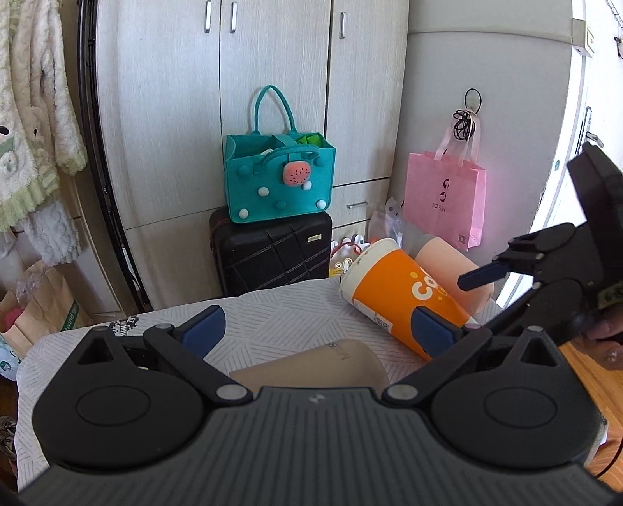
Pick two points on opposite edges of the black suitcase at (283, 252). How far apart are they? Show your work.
Physical size ≈ 35.8 cm
Endpoints: (212, 252), (329, 252)
Size in pixels = 329 - 212 = 117 px
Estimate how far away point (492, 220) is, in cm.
78.3
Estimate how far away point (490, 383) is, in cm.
5.5
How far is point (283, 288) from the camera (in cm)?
34.6
